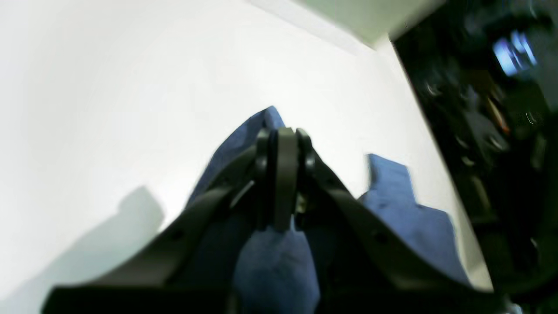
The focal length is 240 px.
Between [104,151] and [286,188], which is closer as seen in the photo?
[286,188]

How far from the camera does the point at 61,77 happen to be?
0.645 ft

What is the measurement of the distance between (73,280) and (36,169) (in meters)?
0.083

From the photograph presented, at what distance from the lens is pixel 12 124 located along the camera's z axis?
167mm

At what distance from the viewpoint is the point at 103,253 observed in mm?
173

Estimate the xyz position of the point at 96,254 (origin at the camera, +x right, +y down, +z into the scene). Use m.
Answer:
(-0.136, 0.070, 0.171)

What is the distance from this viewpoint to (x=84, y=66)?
0.211 m

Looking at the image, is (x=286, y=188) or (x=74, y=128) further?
(x=74, y=128)

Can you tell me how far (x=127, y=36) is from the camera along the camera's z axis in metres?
0.247

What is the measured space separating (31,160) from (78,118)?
0.045 m

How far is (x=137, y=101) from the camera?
0.751ft

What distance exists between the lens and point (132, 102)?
0.226 metres

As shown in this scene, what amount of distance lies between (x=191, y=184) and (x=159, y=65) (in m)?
0.136

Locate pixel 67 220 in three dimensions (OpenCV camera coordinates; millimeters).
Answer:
(-156, 44, 169)

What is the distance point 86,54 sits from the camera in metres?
0.215

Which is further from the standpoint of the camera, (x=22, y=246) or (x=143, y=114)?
(x=143, y=114)
